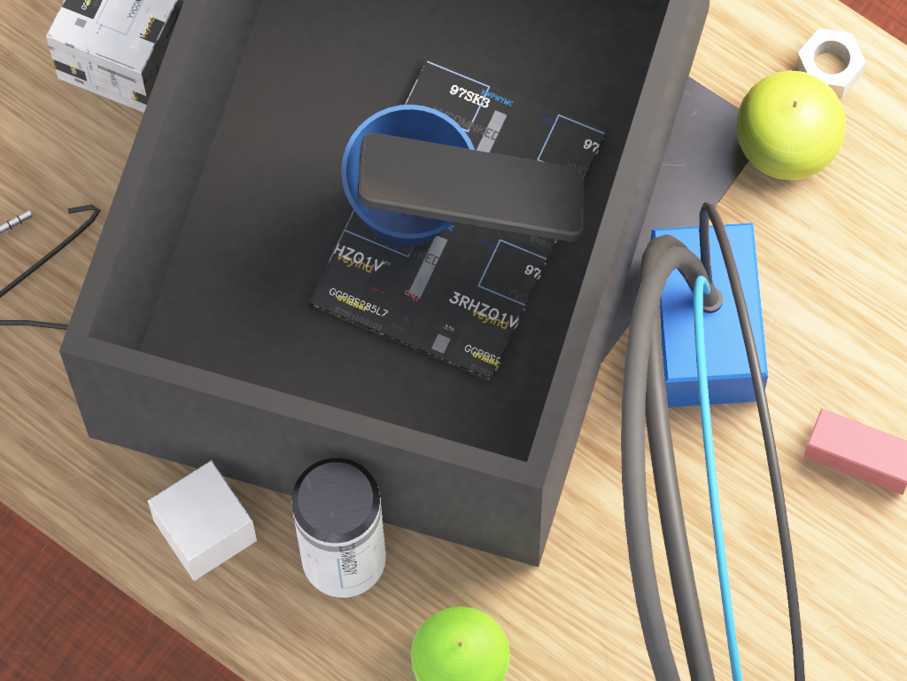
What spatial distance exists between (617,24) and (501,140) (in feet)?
0.38

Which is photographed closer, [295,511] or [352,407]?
[295,511]

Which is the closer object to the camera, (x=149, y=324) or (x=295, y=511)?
(x=295, y=511)

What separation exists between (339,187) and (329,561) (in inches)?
11.38

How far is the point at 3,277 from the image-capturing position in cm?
236.9

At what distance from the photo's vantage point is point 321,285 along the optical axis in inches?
92.56

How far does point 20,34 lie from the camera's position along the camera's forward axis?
95.50 inches

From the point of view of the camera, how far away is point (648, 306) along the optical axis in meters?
2.11

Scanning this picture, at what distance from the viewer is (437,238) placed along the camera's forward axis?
7.746 ft

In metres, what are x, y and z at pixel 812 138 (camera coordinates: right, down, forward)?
(0.229, -0.129, 2.330)

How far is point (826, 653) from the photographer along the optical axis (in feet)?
7.49

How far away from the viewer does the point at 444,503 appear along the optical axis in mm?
2230

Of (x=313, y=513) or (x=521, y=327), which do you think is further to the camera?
(x=521, y=327)

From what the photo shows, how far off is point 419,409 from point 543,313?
0.337 ft

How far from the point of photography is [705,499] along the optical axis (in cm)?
231.6

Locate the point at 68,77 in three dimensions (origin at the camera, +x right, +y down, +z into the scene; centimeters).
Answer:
(-25.4, -17.3, 240.3)

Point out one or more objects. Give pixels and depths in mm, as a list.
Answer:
- block [202,520]: 2265 mm
- can [339,527]: 2172 mm

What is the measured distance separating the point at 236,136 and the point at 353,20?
0.369 ft
